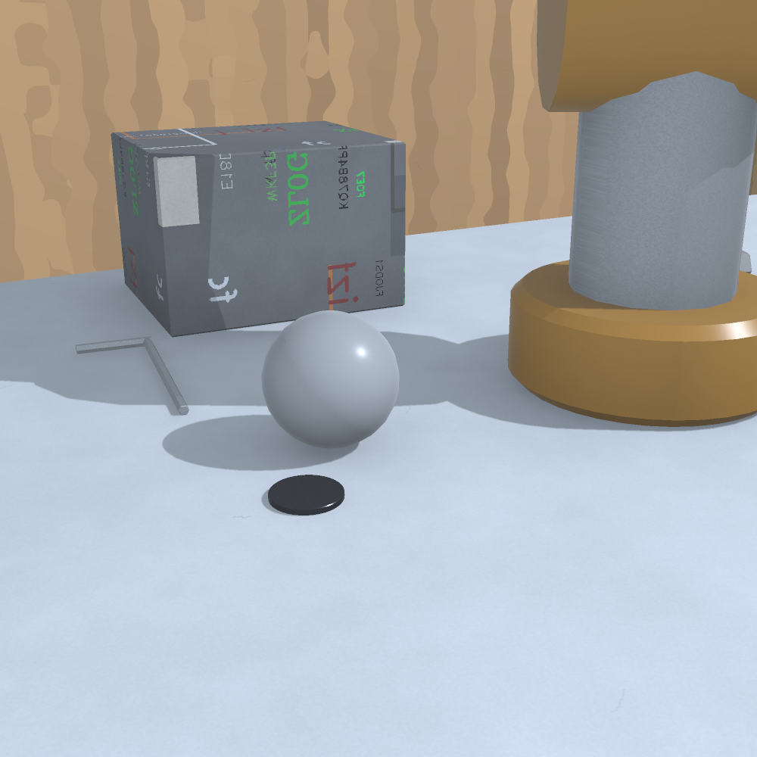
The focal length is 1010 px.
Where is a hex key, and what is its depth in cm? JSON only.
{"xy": [154, 357], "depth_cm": 39.0}
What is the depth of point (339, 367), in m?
0.29
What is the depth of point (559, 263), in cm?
39.8
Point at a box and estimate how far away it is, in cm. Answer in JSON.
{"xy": [260, 222], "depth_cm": 42.3}
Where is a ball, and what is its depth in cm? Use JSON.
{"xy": [330, 379], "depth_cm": 29.4}
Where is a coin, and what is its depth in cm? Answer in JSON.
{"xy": [306, 495], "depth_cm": 28.4}
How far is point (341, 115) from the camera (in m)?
0.92
